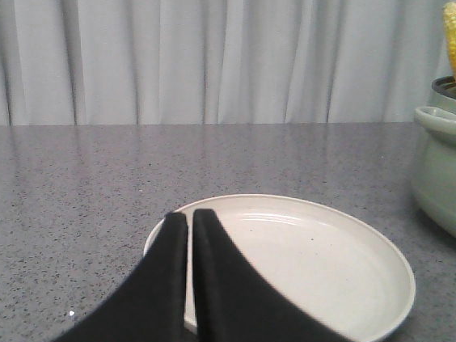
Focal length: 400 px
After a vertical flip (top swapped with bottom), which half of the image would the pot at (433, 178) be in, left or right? Right
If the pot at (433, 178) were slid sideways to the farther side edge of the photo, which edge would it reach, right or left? Left
